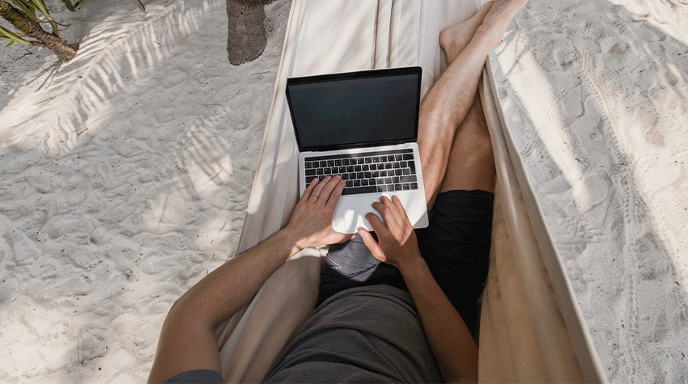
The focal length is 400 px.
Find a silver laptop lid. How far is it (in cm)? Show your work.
Location: (354, 107)
Edge pixels: (291, 116), (419, 101)
Size in pixels = sqrt((419 - 291)^2 + (116 - 101)^2) = 129 px
Actual size: about 28.9 cm
Distance = focal length * actual size / size in pixels = 400 * 28.9 / 129 = 89.6 cm
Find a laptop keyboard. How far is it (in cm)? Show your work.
Location: (367, 170)
Edge pixels: (305, 167), (415, 172)
Size in pixels = sqrt((415 - 305)^2 + (172 - 167)^2) = 110 px
Actual size: about 27.7 cm
Distance = focal length * actual size / size in pixels = 400 * 27.7 / 110 = 100.7 cm
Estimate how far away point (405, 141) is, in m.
0.987
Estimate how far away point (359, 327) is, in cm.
78.6
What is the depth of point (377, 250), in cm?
95.6
